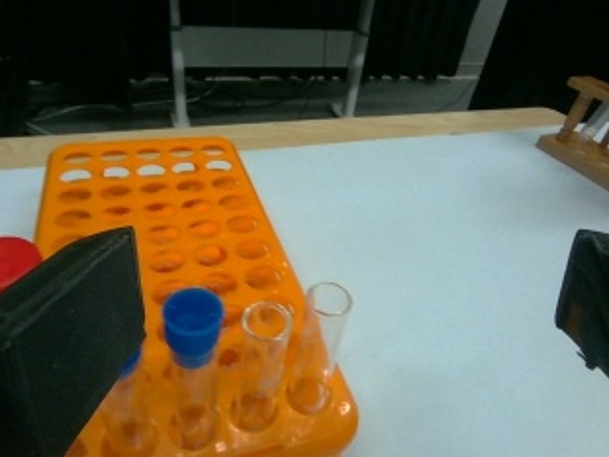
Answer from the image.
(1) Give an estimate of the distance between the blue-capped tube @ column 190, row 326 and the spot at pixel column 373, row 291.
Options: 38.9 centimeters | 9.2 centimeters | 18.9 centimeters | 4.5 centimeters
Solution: 18.9 centimeters
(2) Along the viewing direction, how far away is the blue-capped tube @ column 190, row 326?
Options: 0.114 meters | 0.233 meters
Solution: 0.114 meters
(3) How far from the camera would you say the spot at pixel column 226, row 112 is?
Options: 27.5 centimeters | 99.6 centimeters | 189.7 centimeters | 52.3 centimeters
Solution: 189.7 centimeters
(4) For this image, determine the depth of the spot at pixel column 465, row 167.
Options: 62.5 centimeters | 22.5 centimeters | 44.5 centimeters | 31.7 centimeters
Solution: 44.5 centimeters
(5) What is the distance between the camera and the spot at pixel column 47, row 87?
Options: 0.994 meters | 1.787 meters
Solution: 1.787 meters
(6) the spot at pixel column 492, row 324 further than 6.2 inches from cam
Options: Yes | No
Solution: Yes
